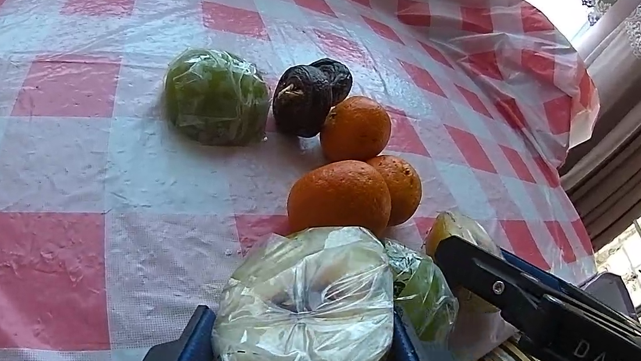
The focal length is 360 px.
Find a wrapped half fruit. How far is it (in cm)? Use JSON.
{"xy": [302, 304], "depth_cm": 10.7}
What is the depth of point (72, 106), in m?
0.146
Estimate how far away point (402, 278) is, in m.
0.134
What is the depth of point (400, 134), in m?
0.267
